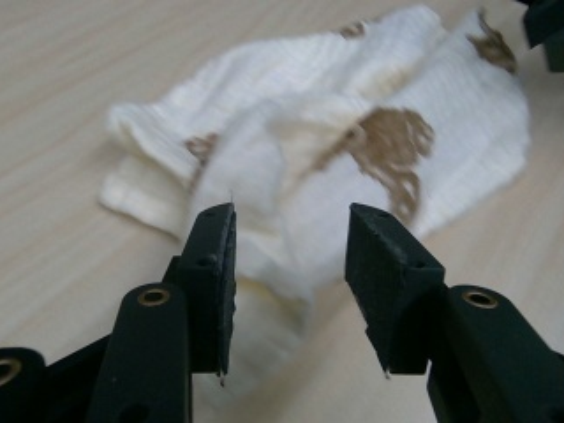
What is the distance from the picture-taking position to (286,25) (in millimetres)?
283

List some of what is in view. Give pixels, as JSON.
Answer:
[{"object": "cloth", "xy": [416, 97]}]

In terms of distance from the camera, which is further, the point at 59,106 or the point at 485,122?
the point at 485,122

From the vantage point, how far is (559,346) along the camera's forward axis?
0.563 feet

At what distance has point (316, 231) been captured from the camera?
0.562 ft

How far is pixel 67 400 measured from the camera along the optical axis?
0.06 m

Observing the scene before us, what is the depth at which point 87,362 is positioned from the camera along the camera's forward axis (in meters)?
0.06

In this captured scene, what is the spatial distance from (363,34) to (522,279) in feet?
0.63

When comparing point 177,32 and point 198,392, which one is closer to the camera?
point 198,392

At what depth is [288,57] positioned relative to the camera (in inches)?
10.29

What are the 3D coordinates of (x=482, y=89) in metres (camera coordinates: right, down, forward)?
(0.128, -0.079, 0.253)

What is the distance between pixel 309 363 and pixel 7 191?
169 millimetres

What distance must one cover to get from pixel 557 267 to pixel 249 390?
6.25 inches

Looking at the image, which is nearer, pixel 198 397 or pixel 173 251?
pixel 198 397

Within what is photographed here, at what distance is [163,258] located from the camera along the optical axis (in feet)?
0.57

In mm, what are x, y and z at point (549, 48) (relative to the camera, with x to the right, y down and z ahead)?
(136, -83, 202)

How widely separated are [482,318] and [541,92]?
0.26 meters

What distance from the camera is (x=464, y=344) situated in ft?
0.21
